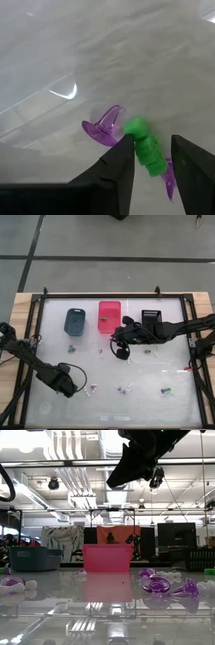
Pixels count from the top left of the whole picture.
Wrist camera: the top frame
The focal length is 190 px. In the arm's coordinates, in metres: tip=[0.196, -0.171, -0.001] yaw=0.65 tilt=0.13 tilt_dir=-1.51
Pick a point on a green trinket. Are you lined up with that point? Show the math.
Green trinket: at (144, 150)
Spot straight below the gripper: (153, 142)
Error right in the image ≈ -0.005 m
Error up in the image ≈ -0.001 m
Image right, in the arm's axes = (cos(yaw), sin(yaw)) = (cos(0.65), sin(0.65)) = (0.796, 0.605)
Image up, in the arm's axes = (-sin(yaw), cos(yaw)) = (-0.605, 0.796)
Move = error right × image right + error up × image up = -0.005 × (0.796, 0.605) + (-0.001) × (-0.605, 0.796) = (-0.003, -0.004) m
New position = tip + move = (0.196, -0.171) + (-0.003, -0.004) = (0.193, -0.175) m
Distance to move = √((-0.003)² + (-0.004)²) = 0.005 m
Lined up (within 0.02 m)? 0.005 < 0.02, so yes
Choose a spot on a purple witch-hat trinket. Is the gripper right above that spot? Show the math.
Purple witch-hat trinket: at (103, 126)
Spot straight below the gripper: (153, 142)
Error right in the image ≈ -0.031 m
Error up in the image ≈ 0.004 m
Image right, in the arm's axes = (cos(yaw), sin(yaw)) = (cos(0.65), sin(0.65)) = (0.796, 0.605)
Image up, in the arm's axes = (-sin(yaw), cos(yaw)) = (-0.605, 0.796)
Move = error right × image right + error up × image up = -0.031 × (0.796, 0.605) + 0.004 × (-0.605, 0.796) = (-0.027, -0.016) m
New position = tip + move = (0.196, -0.171) + (-0.027, -0.016) = (0.169, -0.187) m
Distance to move = √((-0.027)² + (-0.016)²) = 0.031 m
Lined up (within 0.02 m)? 0.031 ≥ 0.02, so no
